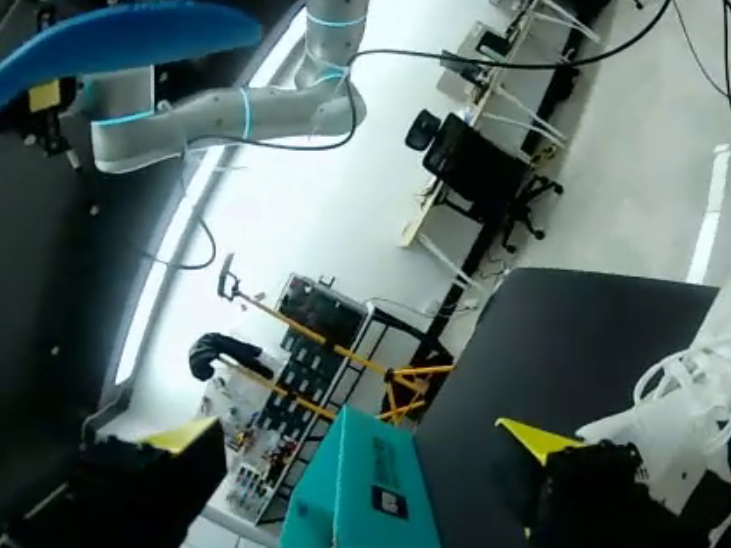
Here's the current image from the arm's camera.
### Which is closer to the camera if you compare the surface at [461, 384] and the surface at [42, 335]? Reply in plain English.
Of the surface at [461, 384] and the surface at [42, 335], the one in front from the camera's view is the surface at [461, 384].

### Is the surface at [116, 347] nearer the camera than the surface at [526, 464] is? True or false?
False

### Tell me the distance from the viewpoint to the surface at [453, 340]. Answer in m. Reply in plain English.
The camera sees the surface at [453, 340] at a depth of 2.97m.

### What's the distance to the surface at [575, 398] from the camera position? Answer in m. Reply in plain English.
The surface at [575, 398] is at a depth of 0.34m.

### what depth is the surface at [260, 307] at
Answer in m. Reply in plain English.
From the viewpoint of this photo, the surface at [260, 307] is 2.43m away.

